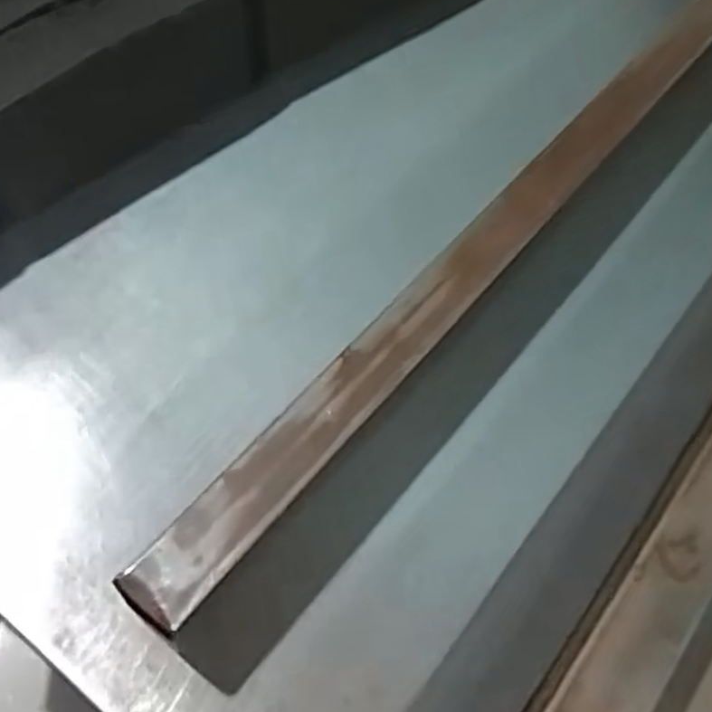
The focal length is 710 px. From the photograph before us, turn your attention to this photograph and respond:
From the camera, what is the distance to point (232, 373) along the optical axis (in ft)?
1.691

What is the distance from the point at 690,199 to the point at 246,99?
0.405 meters

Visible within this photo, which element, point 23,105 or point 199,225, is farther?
point 199,225

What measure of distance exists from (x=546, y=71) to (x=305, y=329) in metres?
0.426

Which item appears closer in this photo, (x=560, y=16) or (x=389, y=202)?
(x=389, y=202)

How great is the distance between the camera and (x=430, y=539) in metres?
0.498

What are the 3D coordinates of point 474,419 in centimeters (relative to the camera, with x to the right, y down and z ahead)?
(7.9, 4.4, 54.1)

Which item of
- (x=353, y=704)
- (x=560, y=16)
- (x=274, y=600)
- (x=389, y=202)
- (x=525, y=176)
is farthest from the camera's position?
(x=560, y=16)

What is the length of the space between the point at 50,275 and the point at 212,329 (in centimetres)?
13.3

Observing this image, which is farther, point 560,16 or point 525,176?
point 560,16

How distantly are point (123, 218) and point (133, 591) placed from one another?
313mm

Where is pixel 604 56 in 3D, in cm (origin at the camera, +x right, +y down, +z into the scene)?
(25.9, -32.6, 81.7)

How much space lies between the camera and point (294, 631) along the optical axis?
17.11 inches

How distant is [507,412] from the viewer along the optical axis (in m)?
0.553

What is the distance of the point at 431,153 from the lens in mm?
692

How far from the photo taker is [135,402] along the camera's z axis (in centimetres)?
48.5

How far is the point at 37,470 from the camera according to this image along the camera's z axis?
0.454 meters

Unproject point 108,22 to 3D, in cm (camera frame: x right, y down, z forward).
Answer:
(-19.2, -26.0, 51.2)

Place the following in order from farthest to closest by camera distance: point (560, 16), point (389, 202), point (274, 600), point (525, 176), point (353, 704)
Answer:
1. point (560, 16)
2. point (389, 202)
3. point (525, 176)
4. point (274, 600)
5. point (353, 704)

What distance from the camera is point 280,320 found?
21.40 inches

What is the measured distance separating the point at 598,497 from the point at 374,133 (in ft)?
1.236

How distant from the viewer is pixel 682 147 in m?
0.723

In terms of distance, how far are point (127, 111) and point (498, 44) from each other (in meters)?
0.401
